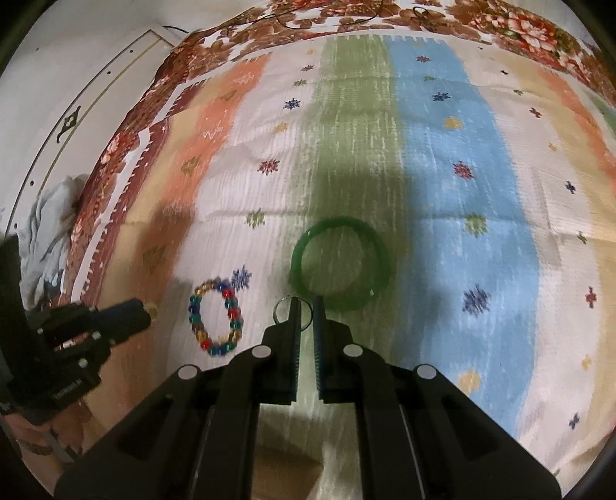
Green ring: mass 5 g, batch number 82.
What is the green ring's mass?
5 g
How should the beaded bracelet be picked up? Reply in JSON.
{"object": "beaded bracelet", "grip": "gentle pinch on the beads", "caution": "avoid pulling hard so the string does not snap"}
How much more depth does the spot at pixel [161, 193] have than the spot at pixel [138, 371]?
10.1 centimetres
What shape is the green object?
The green object is a round ring.
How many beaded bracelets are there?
Just one
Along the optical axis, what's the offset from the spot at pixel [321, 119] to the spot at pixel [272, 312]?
-6.2 centimetres
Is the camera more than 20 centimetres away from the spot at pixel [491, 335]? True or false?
false
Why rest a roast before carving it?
Resting lets the juices settle back into the meat so it stays moist.
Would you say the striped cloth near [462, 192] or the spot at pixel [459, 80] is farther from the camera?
the spot at pixel [459, 80]
